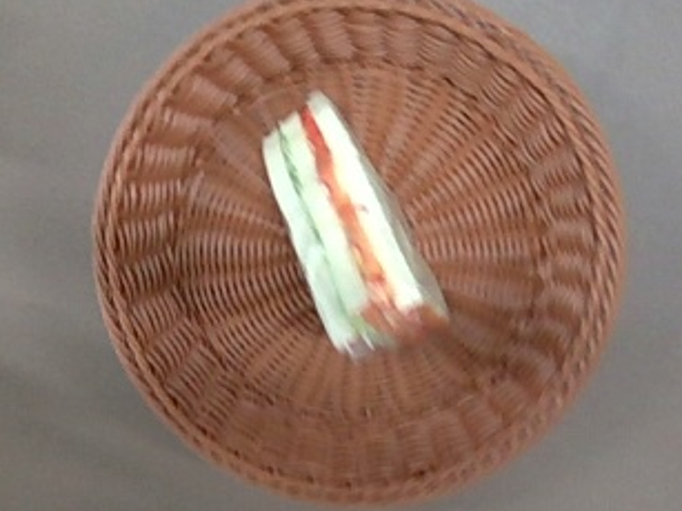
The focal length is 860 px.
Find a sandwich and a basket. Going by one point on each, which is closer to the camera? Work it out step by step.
Sandwich: pixel (352, 223), depth ~ 43.2 cm
Basket: pixel (492, 398), depth ~ 52.2 cm
Depths: 43.2 < 52.2
Answer: sandwich
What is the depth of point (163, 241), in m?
0.52
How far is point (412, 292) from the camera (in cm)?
40.8
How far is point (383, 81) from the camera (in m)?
0.49
